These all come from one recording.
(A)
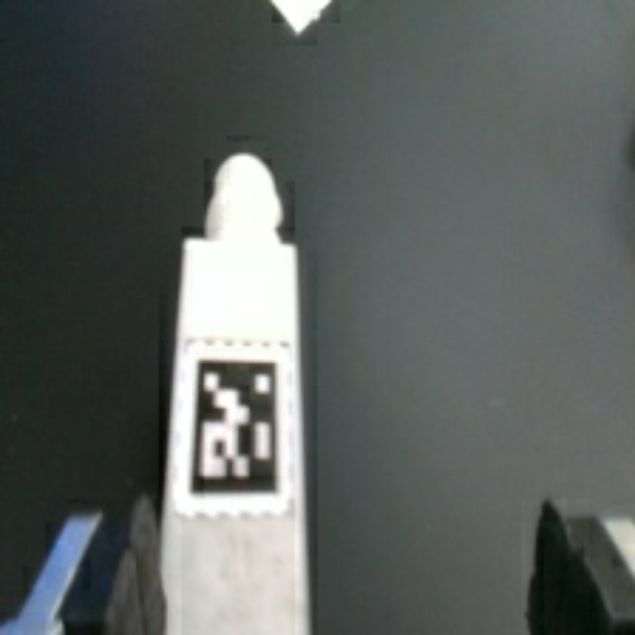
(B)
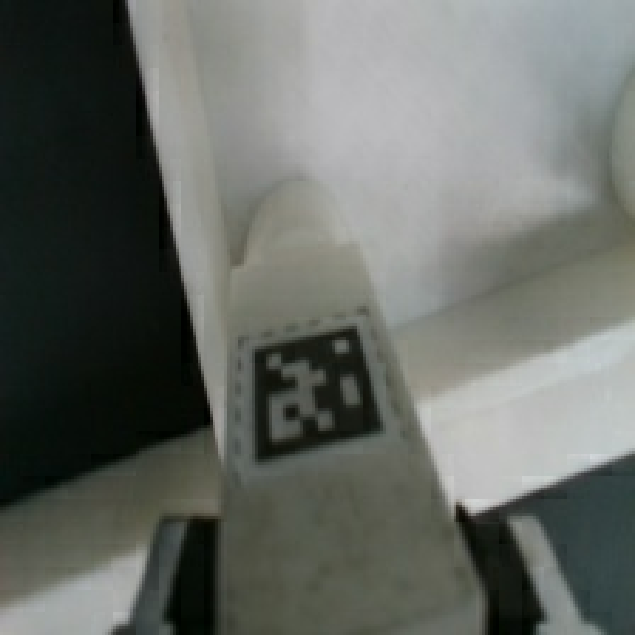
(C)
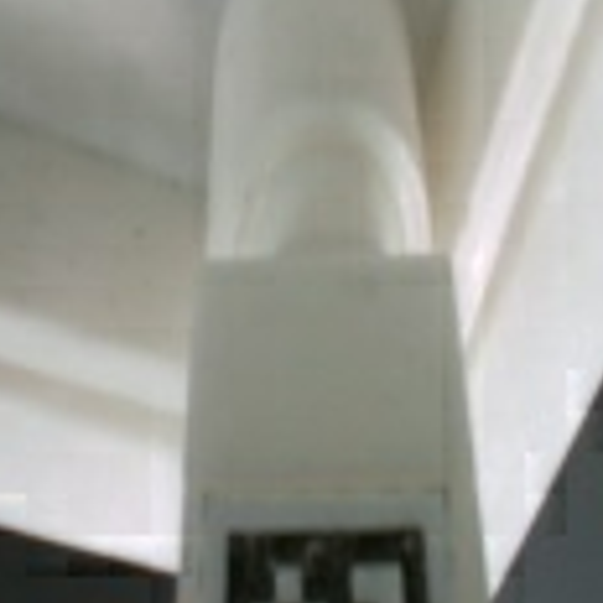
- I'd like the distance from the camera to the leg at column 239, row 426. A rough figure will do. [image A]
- The camera is 4 inches from the leg at column 239, row 426.
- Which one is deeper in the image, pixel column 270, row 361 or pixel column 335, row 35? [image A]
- Pixel column 335, row 35 is farther.
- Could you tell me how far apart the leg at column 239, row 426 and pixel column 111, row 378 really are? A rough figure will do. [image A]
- The distance is about 2 inches.
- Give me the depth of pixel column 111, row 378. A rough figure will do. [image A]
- 5 inches, roughly.
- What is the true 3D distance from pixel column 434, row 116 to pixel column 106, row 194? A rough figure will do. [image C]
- Around 2 inches, point to point.
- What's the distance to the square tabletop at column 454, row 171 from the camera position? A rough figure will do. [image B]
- 5 inches.
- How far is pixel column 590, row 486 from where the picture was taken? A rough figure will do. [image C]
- Maybe 7 inches.
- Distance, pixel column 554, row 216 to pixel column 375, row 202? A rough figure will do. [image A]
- 3 inches
